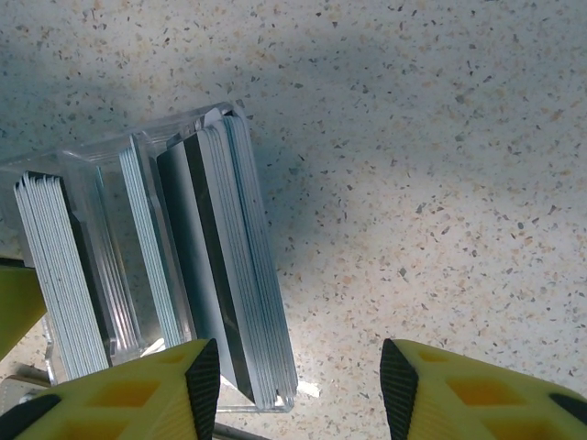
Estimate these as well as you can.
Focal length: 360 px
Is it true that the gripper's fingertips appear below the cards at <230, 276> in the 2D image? Yes
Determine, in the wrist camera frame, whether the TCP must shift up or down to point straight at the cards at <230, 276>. up
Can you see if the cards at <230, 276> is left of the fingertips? Yes
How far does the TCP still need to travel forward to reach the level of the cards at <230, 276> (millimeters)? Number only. 21
